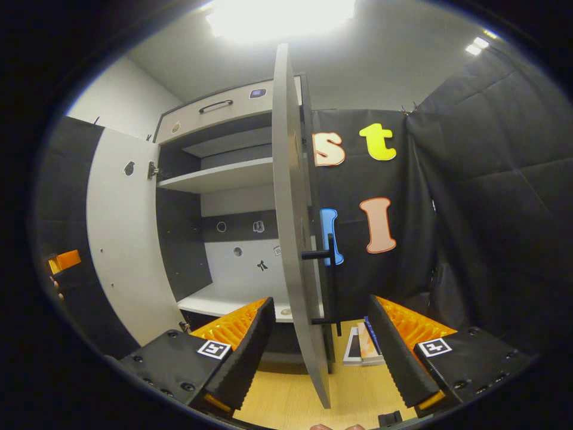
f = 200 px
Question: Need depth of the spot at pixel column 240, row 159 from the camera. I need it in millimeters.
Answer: 738 mm

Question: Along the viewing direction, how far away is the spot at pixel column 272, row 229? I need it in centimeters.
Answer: 71.1 cm

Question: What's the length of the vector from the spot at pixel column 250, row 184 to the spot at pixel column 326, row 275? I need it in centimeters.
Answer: 46.6 cm

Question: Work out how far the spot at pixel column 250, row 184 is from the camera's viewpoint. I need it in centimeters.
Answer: 69.0 cm

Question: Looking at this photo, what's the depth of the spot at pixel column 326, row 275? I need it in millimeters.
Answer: 372 mm

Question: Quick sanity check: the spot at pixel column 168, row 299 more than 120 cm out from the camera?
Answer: Nope

